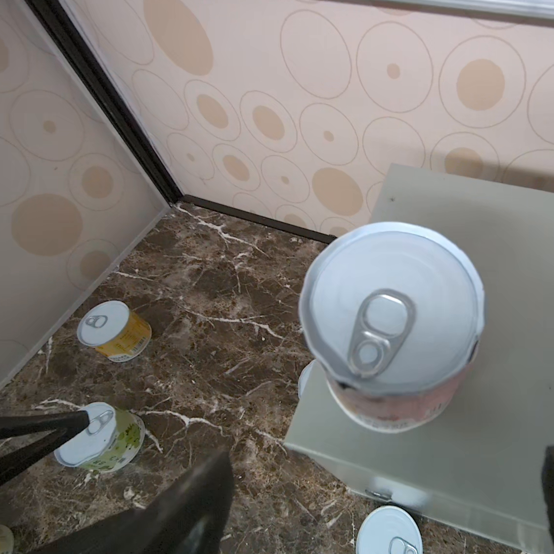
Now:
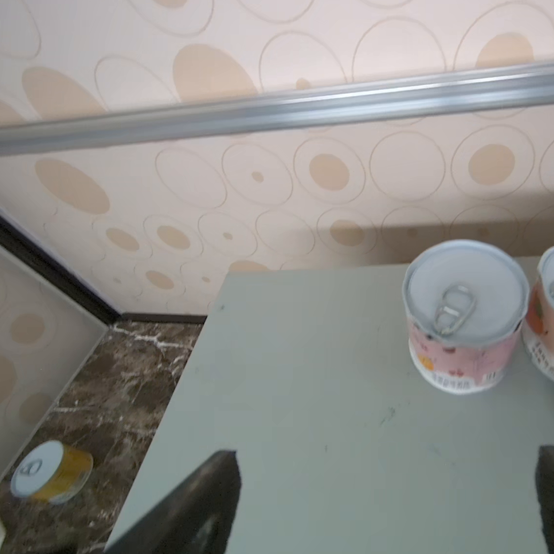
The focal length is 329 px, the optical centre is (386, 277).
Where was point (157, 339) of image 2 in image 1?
[221, 229]
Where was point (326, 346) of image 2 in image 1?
[530, 273]
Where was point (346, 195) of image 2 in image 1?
[486, 119]
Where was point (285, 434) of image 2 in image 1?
[495, 359]
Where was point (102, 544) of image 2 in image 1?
[161, 412]
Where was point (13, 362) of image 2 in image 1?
[81, 213]
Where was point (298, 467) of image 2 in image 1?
[518, 399]
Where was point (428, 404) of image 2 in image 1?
out of view
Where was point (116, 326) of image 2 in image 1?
[179, 205]
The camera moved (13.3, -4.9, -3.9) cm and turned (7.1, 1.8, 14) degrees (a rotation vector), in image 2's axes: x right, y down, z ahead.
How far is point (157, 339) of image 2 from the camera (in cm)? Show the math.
Same point in image 1: (221, 229)
Lens distortion: small
Without the rotation = (221, 229) rotated by (-7.1, -1.8, -14) degrees = (207, 312)
Parallax in x = 207 - 157 = 50 px
Pixels from centre = 207 - 386 = -179 px
Depth = (focal length · move right - pixels from centre · move ahead) / parallax = (329 · 13.3 - (-179) · (-3.9)) / 50 = (4375.7 - 698.1) / 50 = 3677.6 / 50 = 73.6 cm
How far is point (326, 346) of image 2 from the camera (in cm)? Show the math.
Same point in image 1: (530, 273)
Lens distortion: small
Without the rotation = (530, 273) rotated by (-7.1, -1.8, -14) degrees = (518, 280)
Parallax in x = 518 - 326 = 192 px
Pixels from centre = 518 - 386 = 132 px
Depth = (focal length · move right - pixels from centre · move ahead) / parallax = (329 · 13.3 - 132 · (-3.9)) / 192 = (4375.7 - (-514.8)) / 192 = 4890.5 / 192 = 25.5 cm
